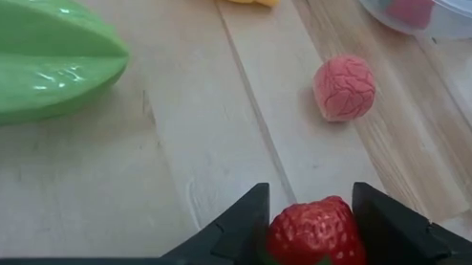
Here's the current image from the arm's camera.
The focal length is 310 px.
**Question:** Give me the width of the pink berry at pixel (344, 88), please.
(1) 5 cm (2) 9 cm (3) 15 cm (4) 3 cm
**Answer:** 4

**Question:** What's the distance from my viewpoint to the strawberry at pixel (316, 240)?
(1) 6 cm (2) 8 cm
**Answer:** 2

**Question:** Give the 3D distance separating the strawberry at pixel (316, 240) and the pink berry at pixel (344, 88).
(1) 14 cm (2) 58 cm (3) 7 cm (4) 28 cm
**Answer:** 3

